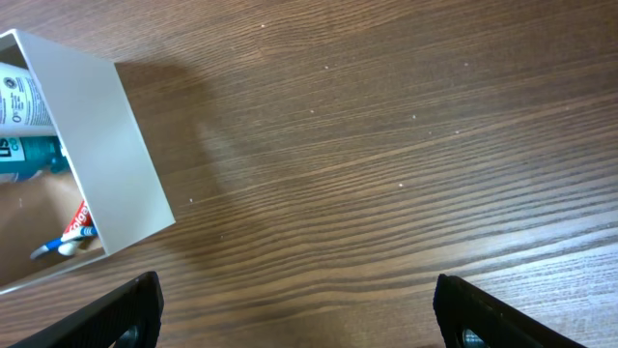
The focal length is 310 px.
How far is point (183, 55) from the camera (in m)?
0.324
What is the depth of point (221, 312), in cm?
34.9
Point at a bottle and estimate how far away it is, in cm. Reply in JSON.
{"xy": [24, 115], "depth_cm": 23.5}
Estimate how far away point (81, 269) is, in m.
0.363
